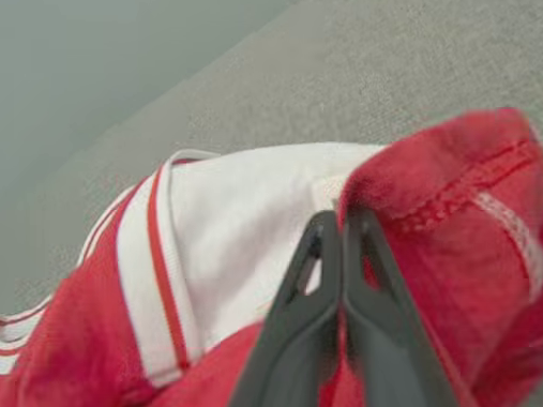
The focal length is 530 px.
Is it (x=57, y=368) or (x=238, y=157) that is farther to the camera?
(x=238, y=157)

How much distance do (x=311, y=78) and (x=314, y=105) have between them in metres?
0.027

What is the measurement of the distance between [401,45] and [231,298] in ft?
0.553

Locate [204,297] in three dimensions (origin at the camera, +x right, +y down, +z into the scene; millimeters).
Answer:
(-21, 30, 172)

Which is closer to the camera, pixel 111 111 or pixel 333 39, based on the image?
pixel 333 39

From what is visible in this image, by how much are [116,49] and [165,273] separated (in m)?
0.629

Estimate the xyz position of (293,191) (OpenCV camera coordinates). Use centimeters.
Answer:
(0.8, -0.4, 18.1)

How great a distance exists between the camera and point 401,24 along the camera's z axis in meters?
0.279

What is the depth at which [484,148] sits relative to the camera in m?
0.123

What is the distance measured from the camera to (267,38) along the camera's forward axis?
1.244 feet

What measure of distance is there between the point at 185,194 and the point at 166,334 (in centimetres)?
4.9

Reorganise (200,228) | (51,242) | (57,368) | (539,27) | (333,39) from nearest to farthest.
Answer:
1. (57,368)
2. (200,228)
3. (539,27)
4. (333,39)
5. (51,242)

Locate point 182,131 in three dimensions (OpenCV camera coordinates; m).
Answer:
(-0.061, -0.050, 0.372)

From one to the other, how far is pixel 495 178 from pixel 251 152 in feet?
0.334

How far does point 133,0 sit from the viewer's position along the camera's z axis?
679 millimetres

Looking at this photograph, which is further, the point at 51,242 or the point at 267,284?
the point at 51,242

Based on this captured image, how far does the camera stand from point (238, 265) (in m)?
0.175

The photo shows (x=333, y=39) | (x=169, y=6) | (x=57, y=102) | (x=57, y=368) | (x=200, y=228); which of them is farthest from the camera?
(x=57, y=102)

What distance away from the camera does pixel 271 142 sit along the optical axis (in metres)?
0.290

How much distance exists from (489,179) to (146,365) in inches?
4.50

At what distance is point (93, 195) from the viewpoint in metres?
0.402

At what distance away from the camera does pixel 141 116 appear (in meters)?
0.439

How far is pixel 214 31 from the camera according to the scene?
2.346 feet
